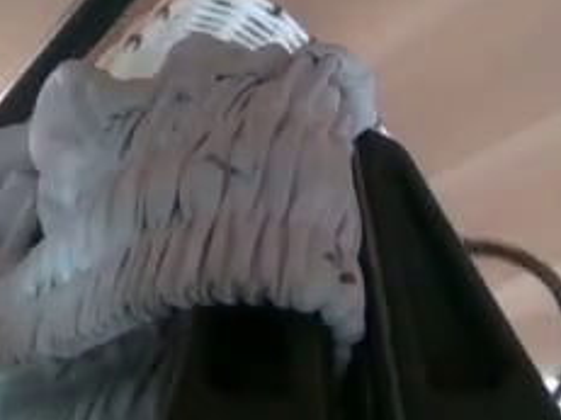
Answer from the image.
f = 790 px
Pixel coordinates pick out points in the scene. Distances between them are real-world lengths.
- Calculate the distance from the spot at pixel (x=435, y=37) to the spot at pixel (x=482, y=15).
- My estimate is 1.7 inches.
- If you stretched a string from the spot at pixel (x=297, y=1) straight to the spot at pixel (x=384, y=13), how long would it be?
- Roughly 2.9 inches.
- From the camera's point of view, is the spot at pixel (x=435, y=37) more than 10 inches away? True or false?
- true
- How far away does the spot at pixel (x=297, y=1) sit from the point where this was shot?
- Maybe 24.6 inches.
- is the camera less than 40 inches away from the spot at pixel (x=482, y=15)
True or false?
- true
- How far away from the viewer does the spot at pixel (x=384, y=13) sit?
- 25.1 inches, roughly.
